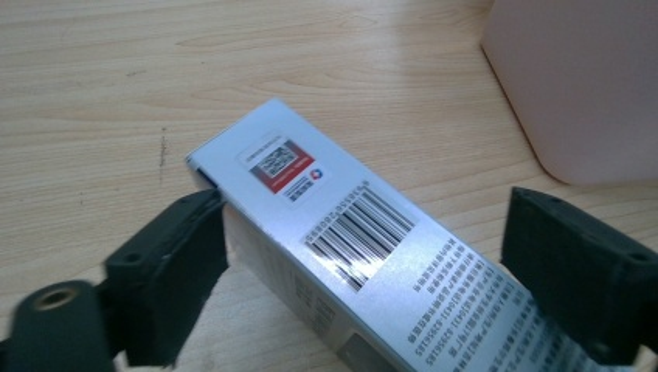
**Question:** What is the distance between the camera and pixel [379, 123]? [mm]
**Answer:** 220

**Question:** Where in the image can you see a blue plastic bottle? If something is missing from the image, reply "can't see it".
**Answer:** can't see it

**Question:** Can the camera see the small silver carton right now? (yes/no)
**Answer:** yes

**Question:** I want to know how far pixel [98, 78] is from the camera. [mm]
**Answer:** 230

